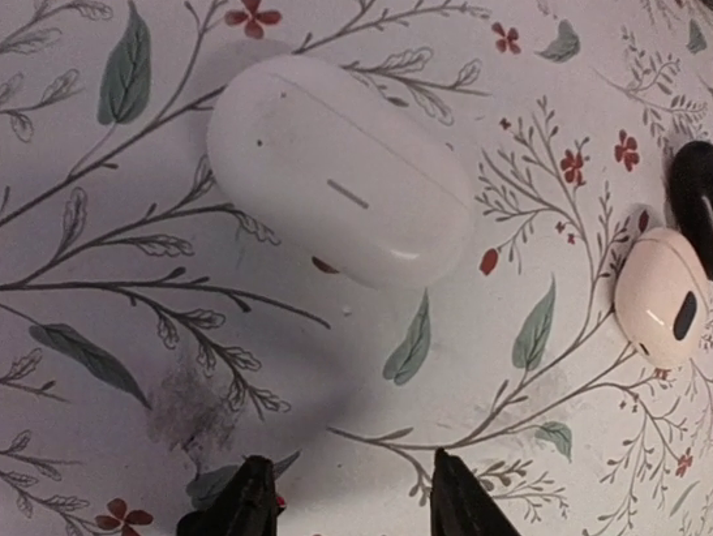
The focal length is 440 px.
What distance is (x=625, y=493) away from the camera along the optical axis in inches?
6.30

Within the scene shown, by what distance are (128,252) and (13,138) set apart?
4.3 centimetres

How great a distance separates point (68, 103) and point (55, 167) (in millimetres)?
16

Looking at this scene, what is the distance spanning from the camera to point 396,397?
120mm

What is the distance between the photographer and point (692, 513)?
0.19 meters

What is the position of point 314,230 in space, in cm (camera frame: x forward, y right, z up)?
(9.2, -0.9, 0.8)

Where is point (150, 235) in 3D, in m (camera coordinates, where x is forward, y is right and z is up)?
(0.098, -0.049, 0.007)

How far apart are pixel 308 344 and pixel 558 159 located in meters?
0.10

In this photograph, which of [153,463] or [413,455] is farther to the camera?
[413,455]

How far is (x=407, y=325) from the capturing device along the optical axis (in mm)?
120

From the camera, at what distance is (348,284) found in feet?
0.38

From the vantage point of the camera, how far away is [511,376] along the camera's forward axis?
13.3 cm

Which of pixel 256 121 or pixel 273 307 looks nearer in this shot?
pixel 256 121

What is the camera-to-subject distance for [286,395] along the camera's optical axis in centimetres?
11.0

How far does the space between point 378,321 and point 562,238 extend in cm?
7.1

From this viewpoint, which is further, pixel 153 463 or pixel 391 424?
pixel 391 424

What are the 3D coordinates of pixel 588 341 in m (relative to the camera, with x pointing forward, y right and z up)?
(0.145, 0.084, -0.027)

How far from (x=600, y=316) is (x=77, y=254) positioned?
16.6 cm

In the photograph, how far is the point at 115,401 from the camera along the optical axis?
0.10 meters

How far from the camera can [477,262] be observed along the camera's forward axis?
0.417 ft

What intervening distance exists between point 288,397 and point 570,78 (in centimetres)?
14.3
